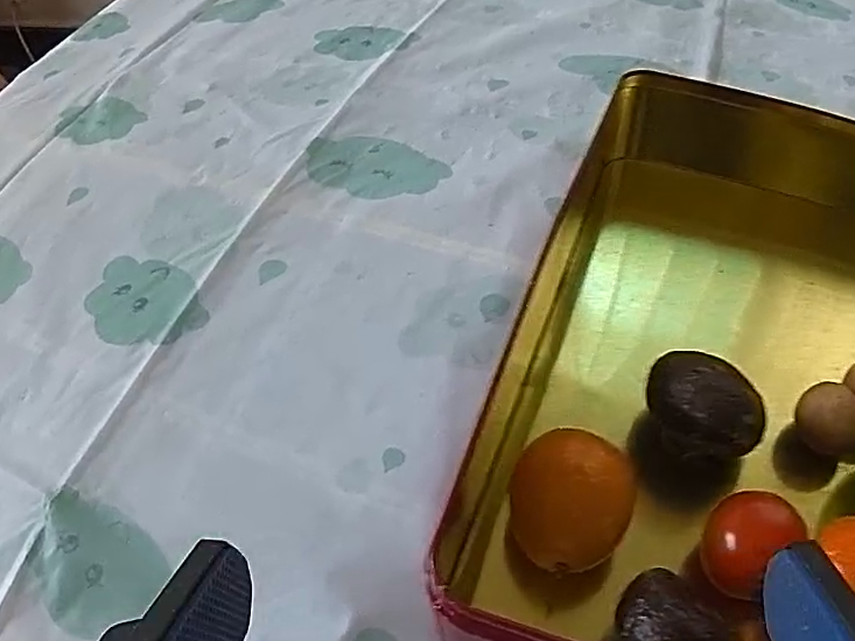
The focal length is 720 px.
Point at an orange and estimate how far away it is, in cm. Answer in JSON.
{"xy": [573, 484], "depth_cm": 18.6}
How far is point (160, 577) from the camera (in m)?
0.20
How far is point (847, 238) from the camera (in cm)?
29.4
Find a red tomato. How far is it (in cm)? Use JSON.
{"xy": [748, 526], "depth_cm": 18.4}
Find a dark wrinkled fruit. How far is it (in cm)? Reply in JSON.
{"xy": [664, 626], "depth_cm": 15.6}
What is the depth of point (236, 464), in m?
0.22
